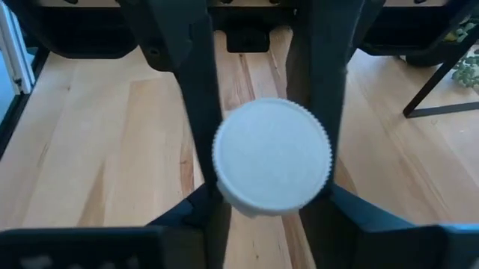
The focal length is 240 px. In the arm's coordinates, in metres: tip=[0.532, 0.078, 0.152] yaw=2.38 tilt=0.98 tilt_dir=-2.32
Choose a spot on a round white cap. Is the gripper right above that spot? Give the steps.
Round white cap: at (272, 155)
Where the gripper would land: (259, 246)
Gap right in the picture ≈ -0.002 m
Gap up in the picture ≈ -0.018 m (as if seen from straight overhead; perspective puts the point's pixel above the landing spot)
Picture right, in the arm's axes = (cos(yaw), sin(yaw)) = (cos(2.38), sin(2.38)) = (-0.724, 0.690)
Picture up, in the arm's axes = (-sin(yaw), cos(yaw)) = (-0.690, -0.724)
Move = gap right · picture right + gap up · picture up = -0.002 · (-0.724, 0.690) + (-0.018) · (-0.690, -0.724) = (0.014, 0.012) m
Goal = tip + move = (0.532, 0.078) + (0.014, 0.012) = (0.546, 0.090) m
Length of the move = √(0.014² + 0.012²) = 0.018 m
Lined up (within 0.02 m)? 0.018 < 0.02, so yes
